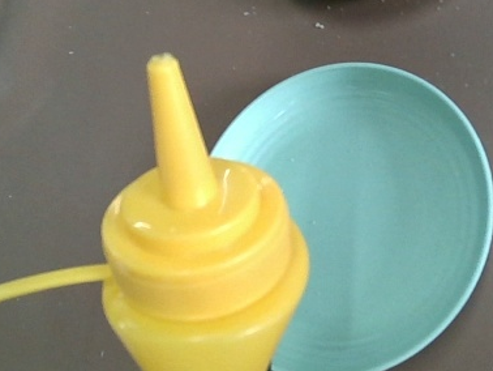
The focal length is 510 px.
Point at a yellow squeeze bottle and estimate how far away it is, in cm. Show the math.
Position in the image: (200, 288)
Endpoints: (104, 251), (295, 306)
Size in pixels = √((295 − 104)² + (306 − 251)²) = 199 px
Actual size ≈ 3.8 cm
Depth = focal length × actual size / size in pixels = 510 × 3.8 / 199 = 9.7 cm
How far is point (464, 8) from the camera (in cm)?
33.2
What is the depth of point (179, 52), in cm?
45.6
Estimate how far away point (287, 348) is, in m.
0.306
